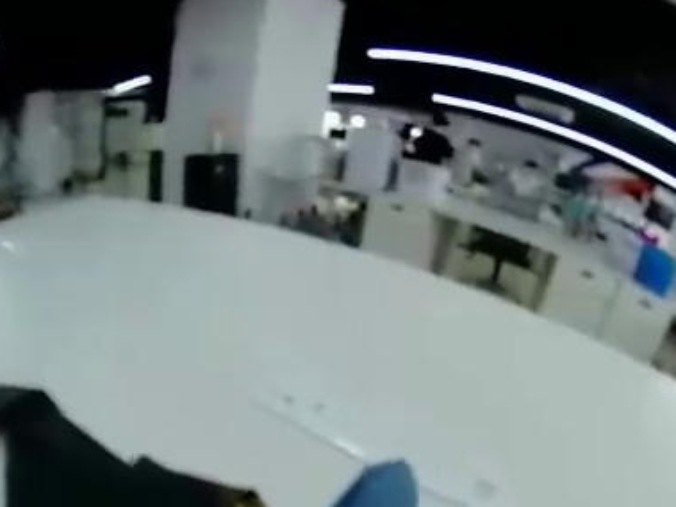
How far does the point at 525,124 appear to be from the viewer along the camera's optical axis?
18.671 ft

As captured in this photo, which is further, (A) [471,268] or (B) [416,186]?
(A) [471,268]

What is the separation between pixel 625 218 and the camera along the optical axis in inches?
180.04

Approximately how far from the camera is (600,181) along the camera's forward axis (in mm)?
5046

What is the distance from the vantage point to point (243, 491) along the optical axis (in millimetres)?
255

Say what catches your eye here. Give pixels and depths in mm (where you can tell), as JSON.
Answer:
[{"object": "blue sleeve", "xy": [368, 500], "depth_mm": 106}, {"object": "thin white strip", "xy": [395, 456]}, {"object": "white table", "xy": [181, 304], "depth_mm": 581}, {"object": "dark grey sleeve", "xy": [65, 465], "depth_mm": 234}]

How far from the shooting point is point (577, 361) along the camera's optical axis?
1.976 feet

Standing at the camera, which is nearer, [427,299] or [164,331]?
[164,331]

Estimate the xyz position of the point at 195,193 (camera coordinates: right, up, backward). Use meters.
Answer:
(-1.015, 0.478, -2.589)

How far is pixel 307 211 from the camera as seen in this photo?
9.957 ft

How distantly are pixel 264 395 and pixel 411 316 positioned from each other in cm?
34.2

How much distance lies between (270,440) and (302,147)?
245.6cm

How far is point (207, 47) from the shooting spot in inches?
100.47

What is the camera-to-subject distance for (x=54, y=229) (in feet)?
3.291

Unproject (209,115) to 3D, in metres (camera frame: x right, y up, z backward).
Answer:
(-0.949, 1.124, -2.666)

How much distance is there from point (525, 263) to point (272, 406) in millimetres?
2957

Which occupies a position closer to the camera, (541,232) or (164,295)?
(164,295)

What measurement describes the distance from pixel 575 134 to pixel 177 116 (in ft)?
19.300
